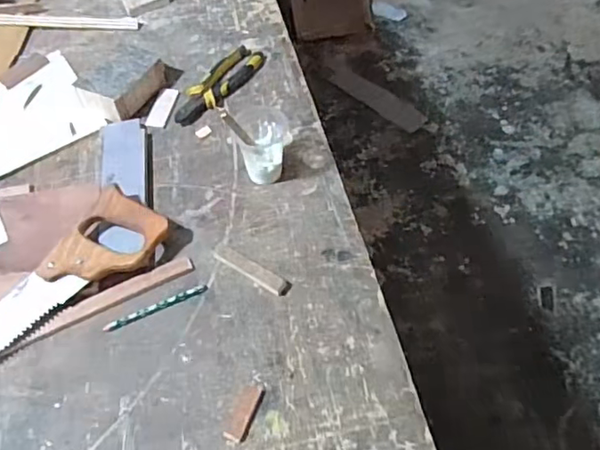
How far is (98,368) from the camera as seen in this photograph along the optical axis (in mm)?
641

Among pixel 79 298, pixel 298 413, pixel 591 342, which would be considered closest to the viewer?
pixel 298 413

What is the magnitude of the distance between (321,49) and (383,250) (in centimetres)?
88.7

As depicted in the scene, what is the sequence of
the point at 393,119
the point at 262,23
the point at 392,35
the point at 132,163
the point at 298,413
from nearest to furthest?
the point at 298,413 < the point at 132,163 < the point at 262,23 < the point at 393,119 < the point at 392,35

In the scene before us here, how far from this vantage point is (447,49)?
2.104m

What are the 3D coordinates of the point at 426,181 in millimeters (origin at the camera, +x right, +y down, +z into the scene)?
(383, -138, 1788)

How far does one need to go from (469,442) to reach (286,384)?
0.891 m

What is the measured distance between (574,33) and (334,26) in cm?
86.1

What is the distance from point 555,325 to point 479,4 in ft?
4.335

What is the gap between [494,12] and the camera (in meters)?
2.197

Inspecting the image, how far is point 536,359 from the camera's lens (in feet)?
4.882

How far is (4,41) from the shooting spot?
94.1 centimetres

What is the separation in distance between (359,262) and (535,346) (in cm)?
98.0

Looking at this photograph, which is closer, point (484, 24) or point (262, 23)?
point (262, 23)

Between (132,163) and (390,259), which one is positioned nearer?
(132,163)

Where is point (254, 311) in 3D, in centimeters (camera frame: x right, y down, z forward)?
(-5.5, 9.8, 67.1)

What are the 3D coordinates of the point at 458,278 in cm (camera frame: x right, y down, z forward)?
(41.6, 13.7, 159.2)

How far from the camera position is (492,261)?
5.286 ft

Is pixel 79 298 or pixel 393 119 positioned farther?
pixel 393 119

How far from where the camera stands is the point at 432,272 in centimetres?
159.7

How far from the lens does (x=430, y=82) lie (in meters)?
2.020

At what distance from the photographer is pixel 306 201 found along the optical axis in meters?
0.756

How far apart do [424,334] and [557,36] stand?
1.280 m
